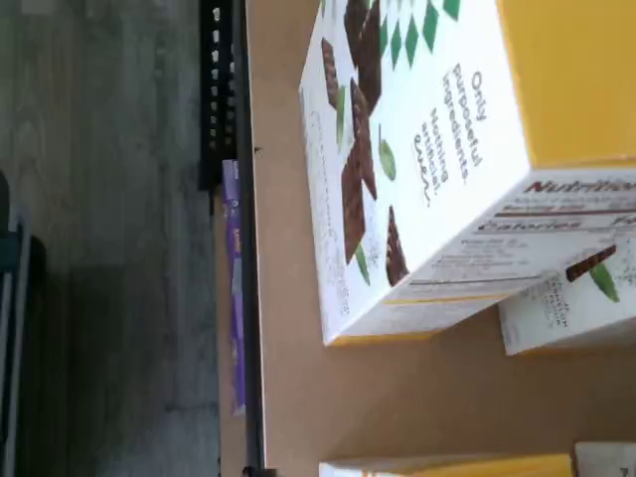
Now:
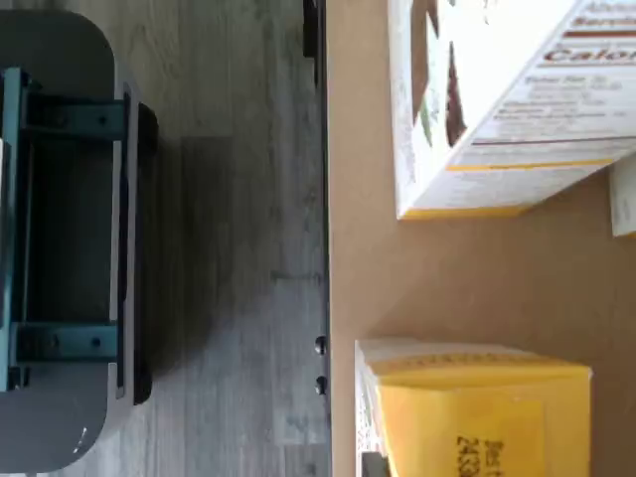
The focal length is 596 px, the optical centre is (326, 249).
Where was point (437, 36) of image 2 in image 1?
[374, 199]
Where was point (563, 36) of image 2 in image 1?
[494, 216]
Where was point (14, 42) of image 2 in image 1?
out of view
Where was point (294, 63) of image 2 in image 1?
[189, 195]
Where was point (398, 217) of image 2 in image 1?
[326, 343]
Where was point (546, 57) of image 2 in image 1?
[479, 228]
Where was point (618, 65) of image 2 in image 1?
[527, 232]
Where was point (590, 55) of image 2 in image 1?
[510, 226]
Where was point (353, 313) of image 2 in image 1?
[287, 439]
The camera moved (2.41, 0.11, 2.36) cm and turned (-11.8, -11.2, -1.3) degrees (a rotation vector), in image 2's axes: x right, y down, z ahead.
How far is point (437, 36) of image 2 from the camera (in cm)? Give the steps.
In image 1: (374, 199)
Lens distortion: small
With the camera's turn undone = (374, 199) rotated by (11.8, 11.2, 1.3) degrees = (502, 69)
Disparity in x = 502 - 437 = 65 px
Pixels from centre = 502 - 326 = 176 px
Depth = (focal length · move right - pixels from centre · move ahead) / disparity = (596 · 2.41 - 176 · 2.36) / 65 = (1436.36 - 415.36) / 65 = 1021 / 65 = 15.7 cm
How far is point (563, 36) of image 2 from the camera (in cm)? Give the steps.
In image 1: (494, 216)
Lens distortion: small
With the camera's turn undone = (494, 216) rotated by (11.8, 11.2, 1.3) degrees = (640, 87)
Disparity in x = 640 - 563 = 77 px
Pixels from centre = 640 - 326 = 314 px
Depth = (focal length · move right - pixels from centre · move ahead) / disparity = (596 · 2.41 - 314 · 2.36) / 77 = (1436.36 - 741.04) / 77 = 695.32 / 77 = 9.0 cm
